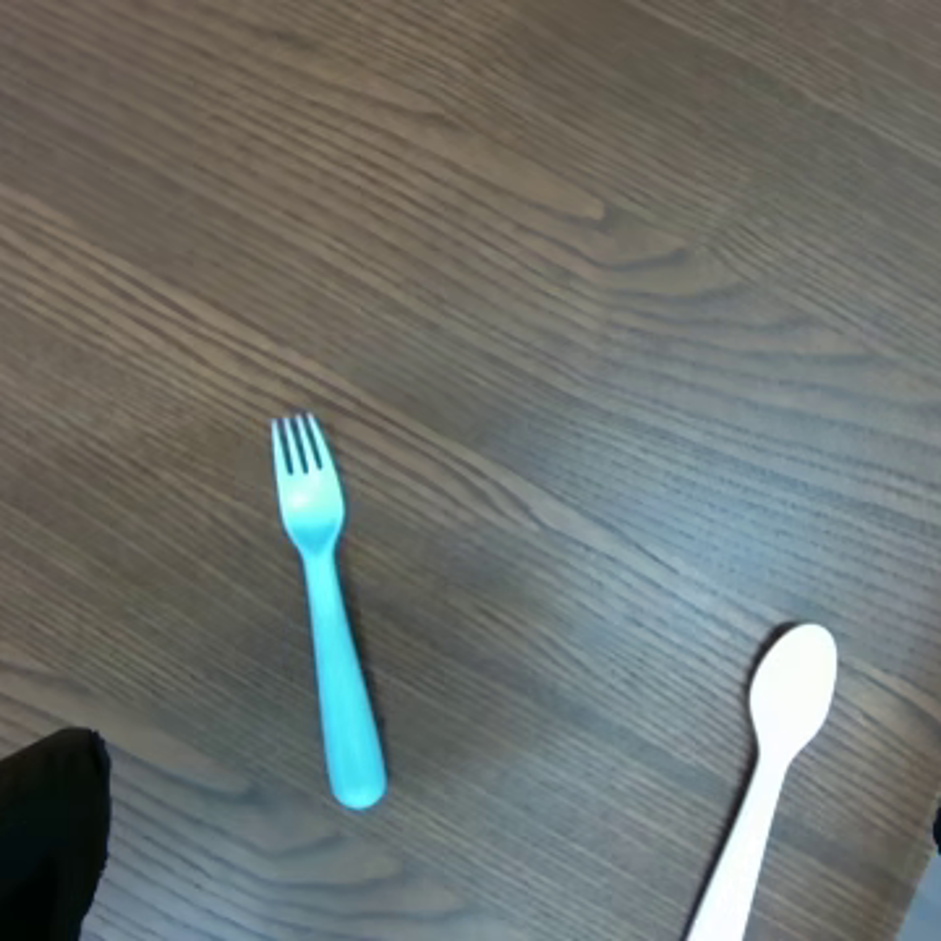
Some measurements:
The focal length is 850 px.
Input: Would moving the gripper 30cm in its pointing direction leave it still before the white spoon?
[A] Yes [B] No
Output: B
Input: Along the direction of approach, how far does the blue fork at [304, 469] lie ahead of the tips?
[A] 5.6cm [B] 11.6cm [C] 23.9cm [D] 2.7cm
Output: C
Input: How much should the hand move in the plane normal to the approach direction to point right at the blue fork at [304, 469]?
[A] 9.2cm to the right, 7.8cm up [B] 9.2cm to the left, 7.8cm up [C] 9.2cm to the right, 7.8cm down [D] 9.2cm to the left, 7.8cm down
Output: D
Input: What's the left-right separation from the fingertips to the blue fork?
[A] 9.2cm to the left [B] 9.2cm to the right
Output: A
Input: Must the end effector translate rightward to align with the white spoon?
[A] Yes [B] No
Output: A
